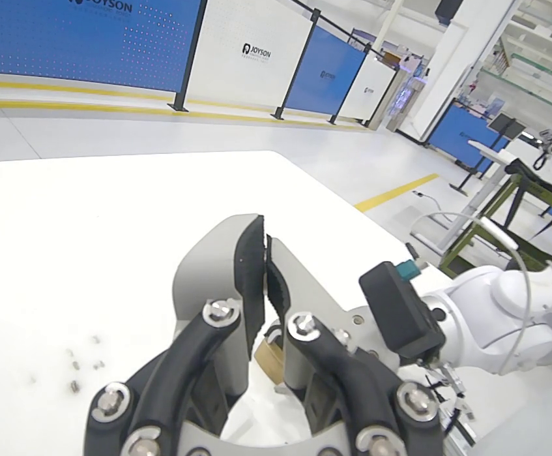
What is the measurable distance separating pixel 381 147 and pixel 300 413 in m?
4.653

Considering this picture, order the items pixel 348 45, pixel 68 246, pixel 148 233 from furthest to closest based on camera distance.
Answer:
1. pixel 348 45
2. pixel 148 233
3. pixel 68 246

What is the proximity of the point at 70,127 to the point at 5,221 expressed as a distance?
169.9 centimetres

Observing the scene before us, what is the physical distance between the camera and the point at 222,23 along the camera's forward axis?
8.354ft

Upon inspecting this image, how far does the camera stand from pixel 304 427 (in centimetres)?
29.2

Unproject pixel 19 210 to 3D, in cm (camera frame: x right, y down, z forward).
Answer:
(-31.2, -2.2, 36.8)

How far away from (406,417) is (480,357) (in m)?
0.305

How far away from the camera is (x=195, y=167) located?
2.072 feet

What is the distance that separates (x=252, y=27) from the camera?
279.0 cm

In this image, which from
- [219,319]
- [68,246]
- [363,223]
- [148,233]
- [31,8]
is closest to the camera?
[219,319]

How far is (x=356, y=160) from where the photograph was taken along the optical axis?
3539 millimetres

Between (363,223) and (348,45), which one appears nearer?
(363,223)

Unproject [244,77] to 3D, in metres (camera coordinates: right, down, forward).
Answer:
(-0.312, -1.466, 3.088)

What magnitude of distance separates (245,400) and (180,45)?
2687 millimetres

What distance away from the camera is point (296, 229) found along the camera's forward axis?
0.597m

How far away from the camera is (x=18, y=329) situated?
10.18 inches

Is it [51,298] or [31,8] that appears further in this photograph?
[31,8]

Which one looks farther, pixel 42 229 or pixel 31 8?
pixel 31 8

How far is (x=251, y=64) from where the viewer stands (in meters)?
3.063

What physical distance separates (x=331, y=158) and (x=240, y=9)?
1529mm

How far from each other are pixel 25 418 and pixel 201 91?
9.684 ft

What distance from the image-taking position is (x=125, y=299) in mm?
328

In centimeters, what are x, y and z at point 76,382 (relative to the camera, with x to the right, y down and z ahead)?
(-16.6, 12.8, 24.5)
